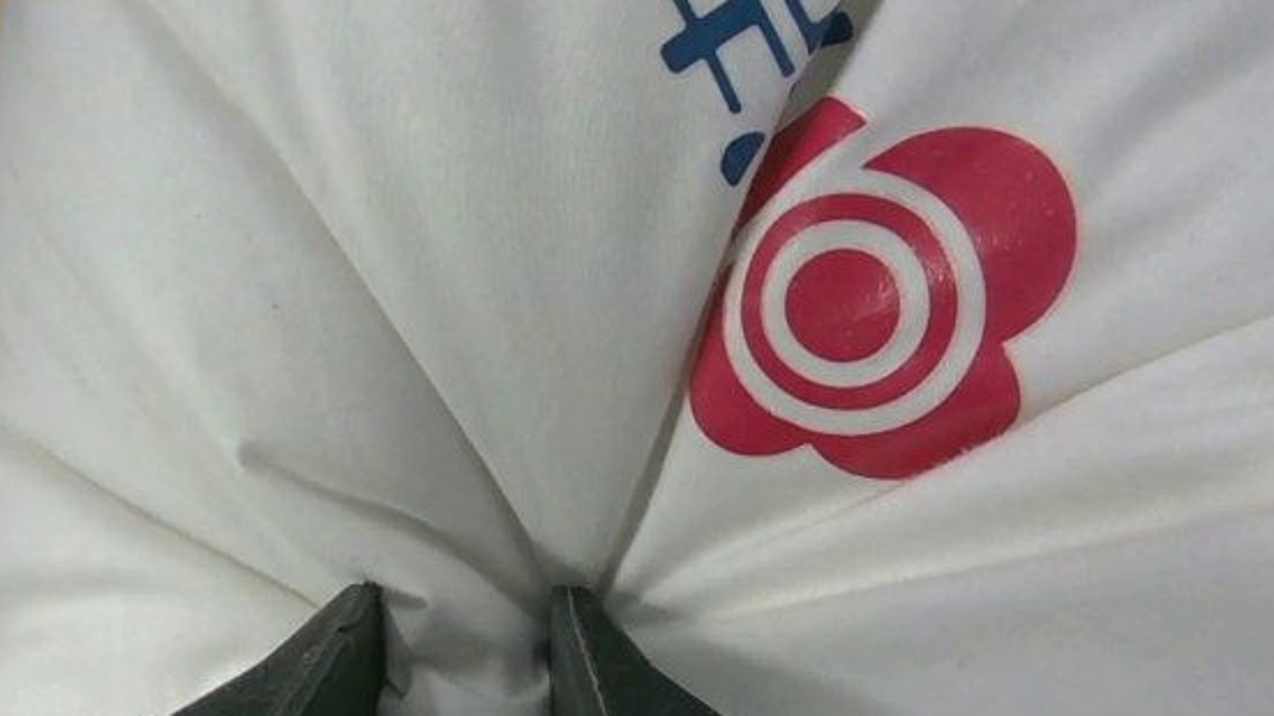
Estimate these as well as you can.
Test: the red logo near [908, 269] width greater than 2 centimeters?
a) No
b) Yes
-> b) Yes
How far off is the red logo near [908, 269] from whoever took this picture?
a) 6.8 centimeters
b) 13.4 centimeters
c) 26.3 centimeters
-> b) 13.4 centimeters
